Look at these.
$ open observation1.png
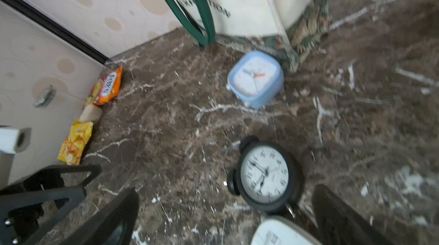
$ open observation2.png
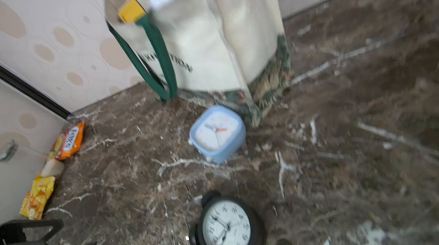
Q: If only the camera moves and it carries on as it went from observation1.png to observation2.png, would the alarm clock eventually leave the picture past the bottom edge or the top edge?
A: The bottom edge
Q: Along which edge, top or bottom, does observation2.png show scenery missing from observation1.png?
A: Top
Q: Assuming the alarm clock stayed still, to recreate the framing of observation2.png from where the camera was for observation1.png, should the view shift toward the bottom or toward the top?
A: Toward the top
